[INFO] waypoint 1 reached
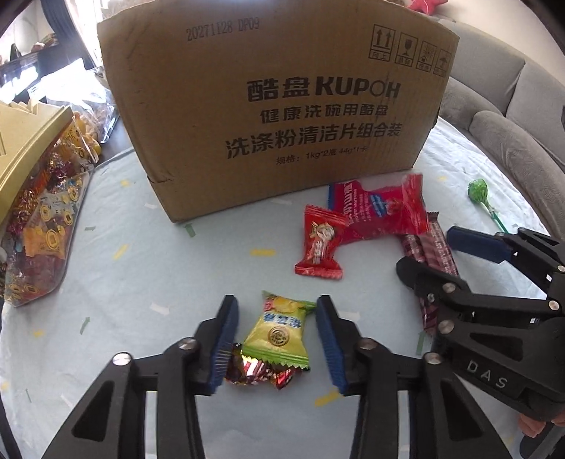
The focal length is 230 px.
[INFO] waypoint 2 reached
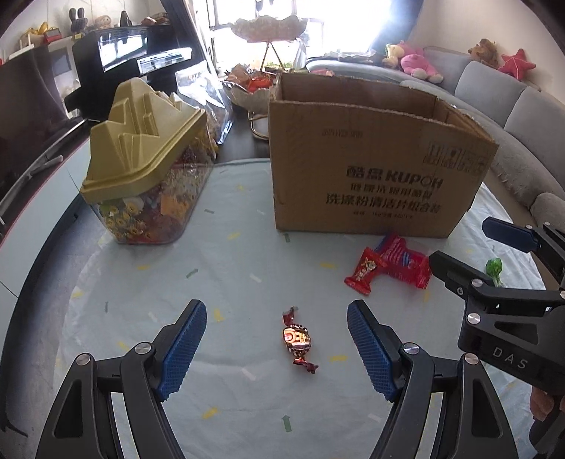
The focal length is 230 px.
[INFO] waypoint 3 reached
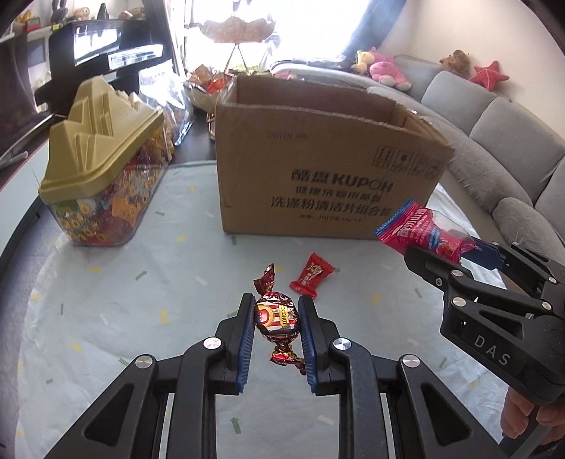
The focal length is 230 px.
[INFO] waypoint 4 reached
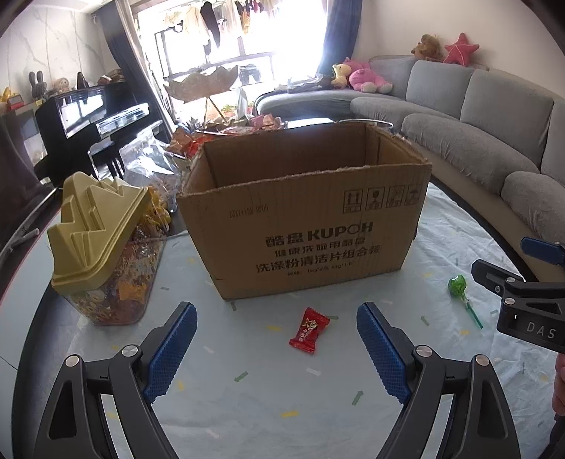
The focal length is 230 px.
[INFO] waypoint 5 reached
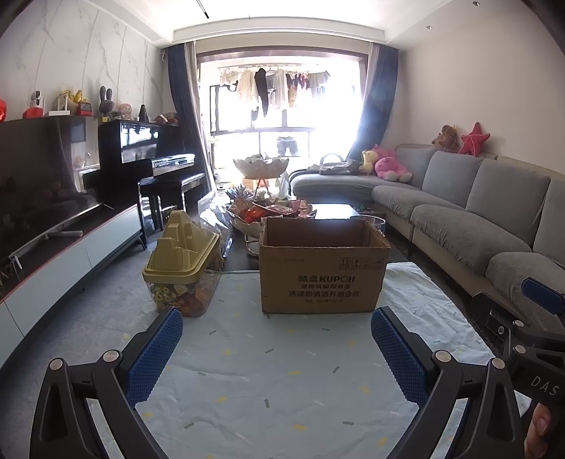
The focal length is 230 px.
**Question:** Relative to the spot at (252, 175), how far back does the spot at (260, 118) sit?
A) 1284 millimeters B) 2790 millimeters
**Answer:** B

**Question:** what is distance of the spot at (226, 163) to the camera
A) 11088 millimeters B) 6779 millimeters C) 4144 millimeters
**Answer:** C

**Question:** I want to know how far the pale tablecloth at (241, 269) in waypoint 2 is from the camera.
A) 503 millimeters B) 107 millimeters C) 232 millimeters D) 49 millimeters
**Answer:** C

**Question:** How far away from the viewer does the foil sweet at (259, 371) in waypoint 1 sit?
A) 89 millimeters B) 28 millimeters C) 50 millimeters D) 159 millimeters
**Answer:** A

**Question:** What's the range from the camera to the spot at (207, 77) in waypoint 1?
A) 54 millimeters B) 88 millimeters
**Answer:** B

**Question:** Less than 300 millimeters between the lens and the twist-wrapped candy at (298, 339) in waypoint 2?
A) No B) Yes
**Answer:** B

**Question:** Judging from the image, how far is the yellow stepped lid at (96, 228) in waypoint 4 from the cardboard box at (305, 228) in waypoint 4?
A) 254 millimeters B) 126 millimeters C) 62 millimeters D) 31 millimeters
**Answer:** A

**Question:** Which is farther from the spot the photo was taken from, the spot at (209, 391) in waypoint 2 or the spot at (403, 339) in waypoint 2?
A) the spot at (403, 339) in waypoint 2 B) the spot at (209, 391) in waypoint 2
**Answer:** A

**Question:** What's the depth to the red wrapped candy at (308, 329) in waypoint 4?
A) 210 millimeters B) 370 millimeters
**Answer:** A

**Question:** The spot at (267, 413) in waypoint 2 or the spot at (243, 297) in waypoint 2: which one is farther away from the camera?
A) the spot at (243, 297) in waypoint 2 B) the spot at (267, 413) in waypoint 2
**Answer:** A

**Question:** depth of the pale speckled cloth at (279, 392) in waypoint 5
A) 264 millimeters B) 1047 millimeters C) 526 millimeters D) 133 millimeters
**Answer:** A

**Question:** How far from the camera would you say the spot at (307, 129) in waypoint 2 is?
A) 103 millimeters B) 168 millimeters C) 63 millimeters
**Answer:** B

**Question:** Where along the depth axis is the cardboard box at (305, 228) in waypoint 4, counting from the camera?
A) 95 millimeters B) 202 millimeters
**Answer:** B

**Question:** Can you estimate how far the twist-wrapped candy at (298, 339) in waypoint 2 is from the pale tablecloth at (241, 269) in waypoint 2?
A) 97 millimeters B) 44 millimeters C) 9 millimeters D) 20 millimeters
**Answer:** A

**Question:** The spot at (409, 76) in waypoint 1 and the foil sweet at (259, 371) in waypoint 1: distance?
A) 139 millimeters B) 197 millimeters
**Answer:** B

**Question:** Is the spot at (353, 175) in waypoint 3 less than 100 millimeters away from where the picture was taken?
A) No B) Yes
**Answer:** A

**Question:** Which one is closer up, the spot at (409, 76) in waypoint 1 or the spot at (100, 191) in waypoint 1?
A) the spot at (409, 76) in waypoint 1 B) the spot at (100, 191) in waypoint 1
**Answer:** A

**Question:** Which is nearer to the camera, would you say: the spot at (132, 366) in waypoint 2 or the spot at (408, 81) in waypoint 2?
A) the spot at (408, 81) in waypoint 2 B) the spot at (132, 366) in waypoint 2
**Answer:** B

